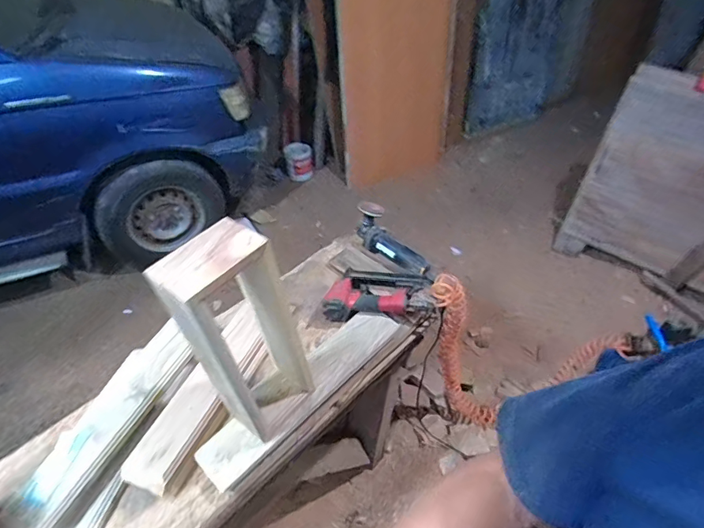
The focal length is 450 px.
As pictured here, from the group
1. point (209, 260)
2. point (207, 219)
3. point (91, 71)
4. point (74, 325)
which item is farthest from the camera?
point (207, 219)

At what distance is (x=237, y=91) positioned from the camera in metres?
2.21

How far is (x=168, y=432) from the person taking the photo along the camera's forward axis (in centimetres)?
89.9

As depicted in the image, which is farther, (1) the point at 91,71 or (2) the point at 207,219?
(2) the point at 207,219

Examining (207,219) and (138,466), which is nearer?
(138,466)

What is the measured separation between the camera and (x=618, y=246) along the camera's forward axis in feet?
8.29

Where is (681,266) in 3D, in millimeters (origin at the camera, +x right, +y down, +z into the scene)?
(1708, 12, 2297)

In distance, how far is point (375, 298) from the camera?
43.85 inches

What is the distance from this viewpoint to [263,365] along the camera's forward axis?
101.1 centimetres

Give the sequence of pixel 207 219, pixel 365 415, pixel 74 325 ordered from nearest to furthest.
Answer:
pixel 365 415 → pixel 74 325 → pixel 207 219

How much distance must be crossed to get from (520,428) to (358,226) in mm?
999

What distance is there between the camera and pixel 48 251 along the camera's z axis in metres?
2.28

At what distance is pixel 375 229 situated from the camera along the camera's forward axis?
4.218ft

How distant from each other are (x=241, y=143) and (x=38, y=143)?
887 millimetres

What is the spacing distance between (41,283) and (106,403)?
1880mm

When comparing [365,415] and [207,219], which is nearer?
[365,415]

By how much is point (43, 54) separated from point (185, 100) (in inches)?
21.78

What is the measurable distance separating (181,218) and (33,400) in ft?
3.45

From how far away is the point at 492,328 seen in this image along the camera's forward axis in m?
2.01

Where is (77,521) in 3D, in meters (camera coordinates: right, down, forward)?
(-0.480, 0.452, 0.786)

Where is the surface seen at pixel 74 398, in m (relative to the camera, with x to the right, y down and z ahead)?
(-1.201, 0.583, 1.958)

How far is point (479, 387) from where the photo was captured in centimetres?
175.7

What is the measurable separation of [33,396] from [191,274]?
1.84 metres
